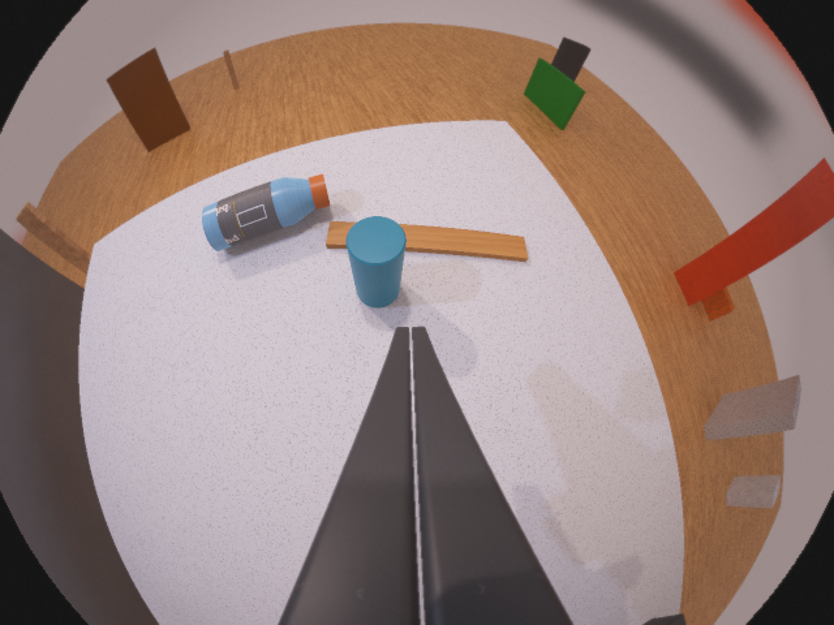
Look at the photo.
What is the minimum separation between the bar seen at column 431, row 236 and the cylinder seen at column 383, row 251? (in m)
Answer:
Roughly 0.017 m
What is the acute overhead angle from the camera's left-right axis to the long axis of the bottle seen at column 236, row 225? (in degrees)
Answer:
Roughly 20°
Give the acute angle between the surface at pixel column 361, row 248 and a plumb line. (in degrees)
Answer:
Roughly 90°
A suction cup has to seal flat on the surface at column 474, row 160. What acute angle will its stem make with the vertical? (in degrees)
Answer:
Roughly 0°
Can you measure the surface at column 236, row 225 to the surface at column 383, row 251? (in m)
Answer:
Roughly 0.137 m
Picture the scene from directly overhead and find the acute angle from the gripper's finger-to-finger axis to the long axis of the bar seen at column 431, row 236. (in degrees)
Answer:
Roughly 3°
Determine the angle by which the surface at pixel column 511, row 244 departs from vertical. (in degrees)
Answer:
Roughly 90°
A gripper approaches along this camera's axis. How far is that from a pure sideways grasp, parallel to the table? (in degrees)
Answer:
Roughly 70°
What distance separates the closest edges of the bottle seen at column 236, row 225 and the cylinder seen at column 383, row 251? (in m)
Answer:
Roughly 0.065 m
